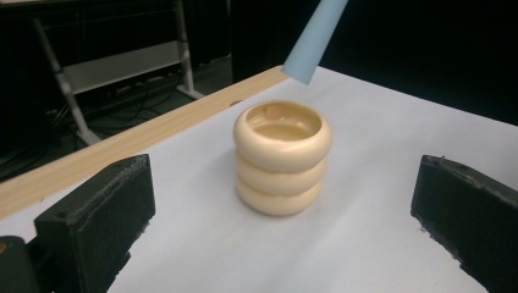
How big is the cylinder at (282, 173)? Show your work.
Physical size ≈ 12.8 cm
Edge pixels: (282, 101), (282, 215)
Size in pixels = 215 - 101 = 114 px
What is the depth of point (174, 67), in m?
2.148
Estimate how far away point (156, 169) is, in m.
0.351
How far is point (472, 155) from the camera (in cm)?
39.8
